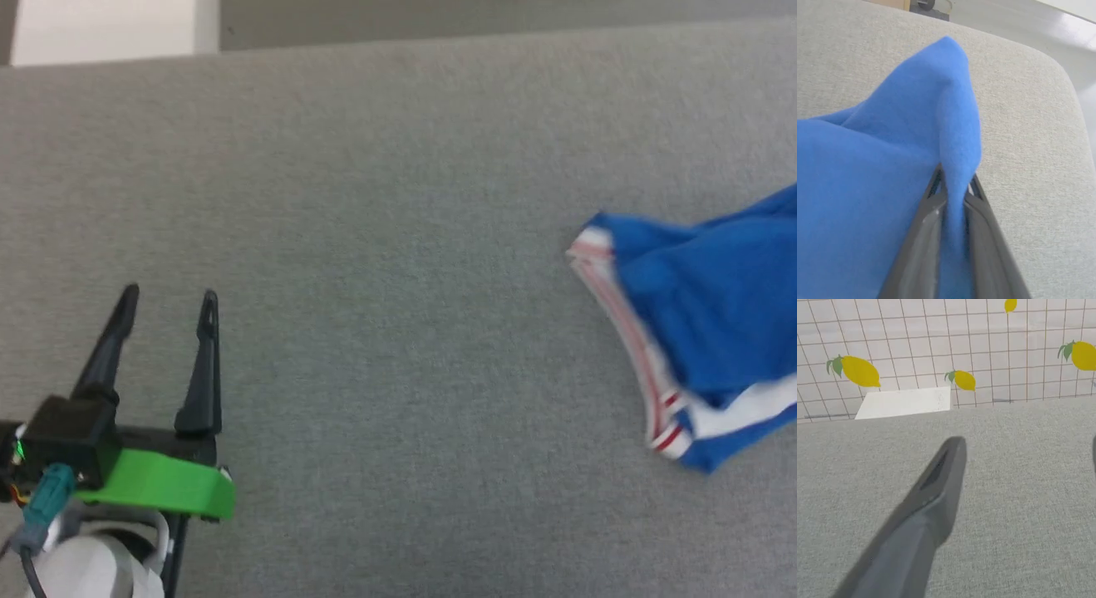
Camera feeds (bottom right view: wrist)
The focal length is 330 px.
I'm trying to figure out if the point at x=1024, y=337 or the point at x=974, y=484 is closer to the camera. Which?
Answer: It looks like the point at x=974, y=484 is nearer.
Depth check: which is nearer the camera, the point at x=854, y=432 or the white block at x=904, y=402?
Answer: The point at x=854, y=432, I think.
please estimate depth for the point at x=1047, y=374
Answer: I'd say 84.7 cm.
